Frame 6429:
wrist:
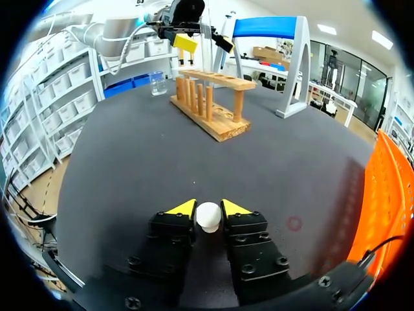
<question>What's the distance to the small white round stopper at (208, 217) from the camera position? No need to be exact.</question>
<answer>4 inches.</answer>
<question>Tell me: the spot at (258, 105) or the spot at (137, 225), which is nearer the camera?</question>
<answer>The spot at (137, 225).</answer>
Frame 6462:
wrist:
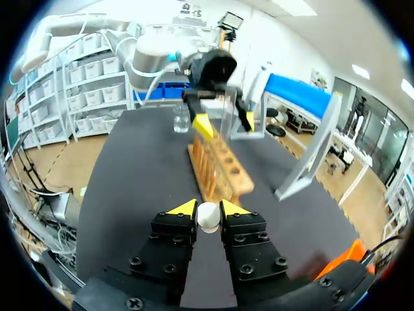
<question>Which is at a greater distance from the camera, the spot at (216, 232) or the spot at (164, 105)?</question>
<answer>The spot at (164, 105).</answer>
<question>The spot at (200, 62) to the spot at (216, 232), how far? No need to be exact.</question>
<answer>13 inches.</answer>
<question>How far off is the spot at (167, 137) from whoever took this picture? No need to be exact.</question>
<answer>18 inches.</answer>
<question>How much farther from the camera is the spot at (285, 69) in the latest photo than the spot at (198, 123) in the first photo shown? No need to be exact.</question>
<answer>89 inches.</answer>
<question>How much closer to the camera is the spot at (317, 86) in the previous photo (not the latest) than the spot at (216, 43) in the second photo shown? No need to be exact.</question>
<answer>14 inches.</answer>
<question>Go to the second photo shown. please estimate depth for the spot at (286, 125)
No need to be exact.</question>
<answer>120 inches.</answer>
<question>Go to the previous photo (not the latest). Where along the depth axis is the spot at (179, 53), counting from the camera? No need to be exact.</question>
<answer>57 inches.</answer>
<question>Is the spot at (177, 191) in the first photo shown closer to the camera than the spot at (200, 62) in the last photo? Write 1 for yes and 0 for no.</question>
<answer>1</answer>
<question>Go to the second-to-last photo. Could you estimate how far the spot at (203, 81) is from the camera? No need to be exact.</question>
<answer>21 inches.</answer>
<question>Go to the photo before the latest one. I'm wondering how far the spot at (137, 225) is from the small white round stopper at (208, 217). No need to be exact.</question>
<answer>3 inches.</answer>
